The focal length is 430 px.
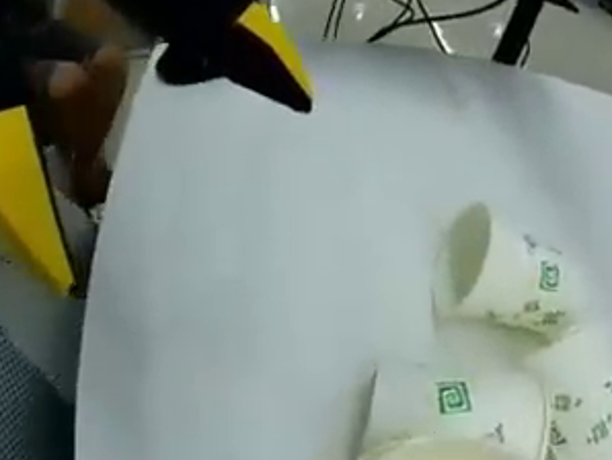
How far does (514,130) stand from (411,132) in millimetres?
126

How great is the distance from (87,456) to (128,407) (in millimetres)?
39

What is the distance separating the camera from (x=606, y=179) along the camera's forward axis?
1.288 feet

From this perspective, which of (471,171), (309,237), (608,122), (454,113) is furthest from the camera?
(608,122)

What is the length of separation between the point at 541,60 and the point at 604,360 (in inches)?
99.10

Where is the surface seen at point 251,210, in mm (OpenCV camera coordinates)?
(-39, -14, 306)

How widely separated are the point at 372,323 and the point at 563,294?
0.12 metres

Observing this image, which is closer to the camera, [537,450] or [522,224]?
[537,450]

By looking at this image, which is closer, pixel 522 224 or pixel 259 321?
pixel 259 321

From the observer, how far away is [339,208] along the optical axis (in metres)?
0.32

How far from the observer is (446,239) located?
0.30m

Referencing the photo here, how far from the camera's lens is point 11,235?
0.262 ft

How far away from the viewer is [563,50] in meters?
2.33

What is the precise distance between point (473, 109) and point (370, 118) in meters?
0.12

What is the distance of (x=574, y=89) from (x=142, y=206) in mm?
569

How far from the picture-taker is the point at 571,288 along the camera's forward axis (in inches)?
9.04

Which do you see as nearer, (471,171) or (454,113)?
(471,171)

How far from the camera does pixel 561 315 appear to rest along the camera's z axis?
0.751 ft

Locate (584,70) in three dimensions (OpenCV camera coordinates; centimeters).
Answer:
(170.8, -109.5, 219.9)

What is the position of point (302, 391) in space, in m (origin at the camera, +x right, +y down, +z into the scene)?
(-0.002, 0.091, 0.231)

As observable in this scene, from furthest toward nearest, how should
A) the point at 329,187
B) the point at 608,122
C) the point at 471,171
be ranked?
the point at 608,122
the point at 471,171
the point at 329,187

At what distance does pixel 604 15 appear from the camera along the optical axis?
11.014ft

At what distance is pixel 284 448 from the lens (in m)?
0.21
